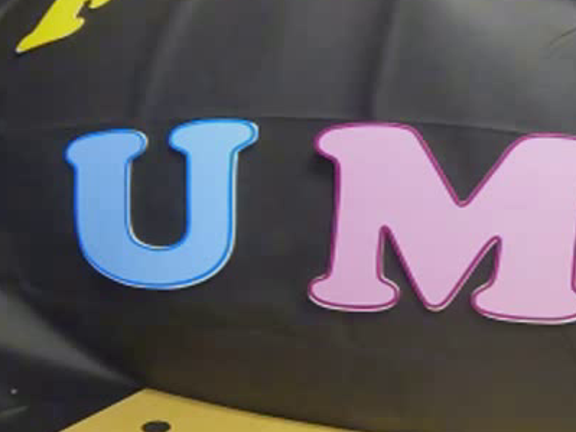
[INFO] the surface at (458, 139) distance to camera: 53.9 cm
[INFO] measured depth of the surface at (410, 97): 56.0 cm
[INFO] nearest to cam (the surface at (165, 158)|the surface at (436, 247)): The surface at (436, 247)
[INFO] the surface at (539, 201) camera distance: 50.1 cm
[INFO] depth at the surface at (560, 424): 50.3 cm
